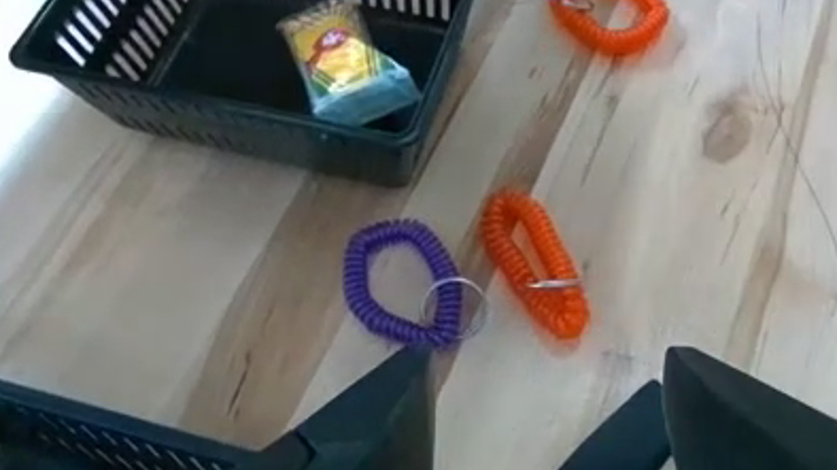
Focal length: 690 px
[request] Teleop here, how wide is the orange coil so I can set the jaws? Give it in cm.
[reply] 2.5 cm.
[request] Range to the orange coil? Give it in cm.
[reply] 25.2 cm.
